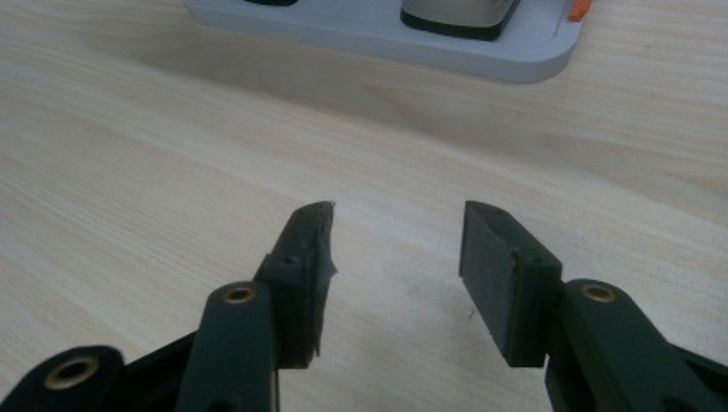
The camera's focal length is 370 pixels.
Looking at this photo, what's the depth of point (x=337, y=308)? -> About 13.7 centimetres.
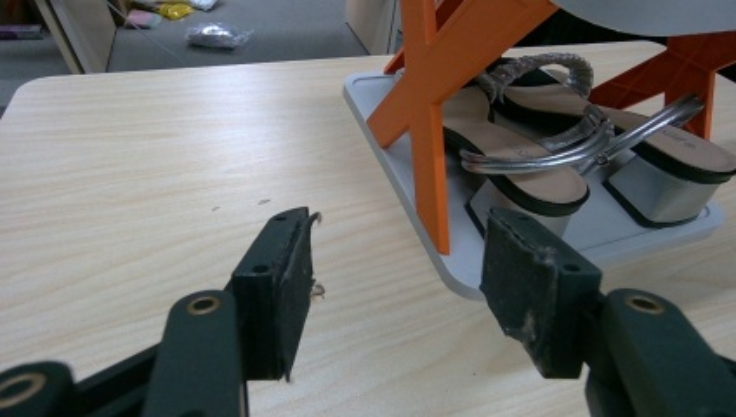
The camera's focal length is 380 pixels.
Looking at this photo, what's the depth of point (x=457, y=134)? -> About 26.6 centimetres.
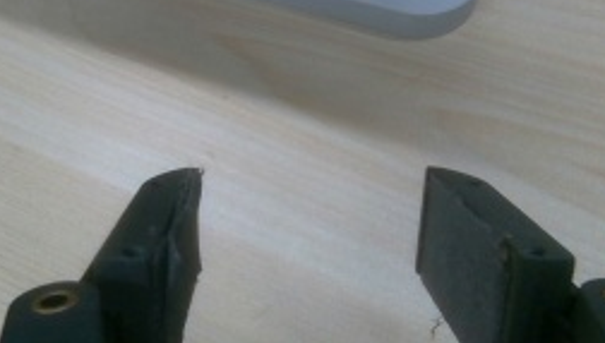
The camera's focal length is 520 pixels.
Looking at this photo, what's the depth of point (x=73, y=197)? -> About 17.2 centimetres.
